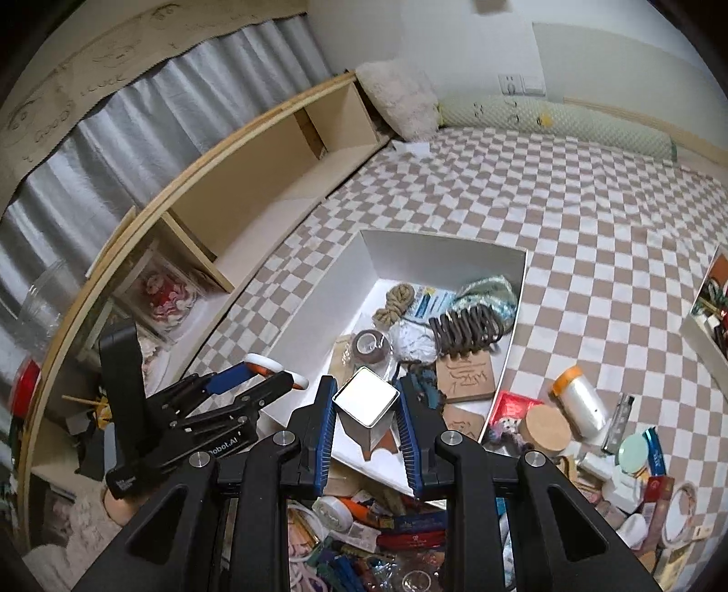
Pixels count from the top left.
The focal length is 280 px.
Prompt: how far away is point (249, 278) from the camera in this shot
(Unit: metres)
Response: About 0.619 m.

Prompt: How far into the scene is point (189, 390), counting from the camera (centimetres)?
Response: Roughly 20.9 cm from the viewpoint.

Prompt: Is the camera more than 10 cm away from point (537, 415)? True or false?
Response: true

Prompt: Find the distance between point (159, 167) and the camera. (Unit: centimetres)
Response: Close to 56.5 cm.

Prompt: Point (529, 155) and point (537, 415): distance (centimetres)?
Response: It comes to 70.1 cm.

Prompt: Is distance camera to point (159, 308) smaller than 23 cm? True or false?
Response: false

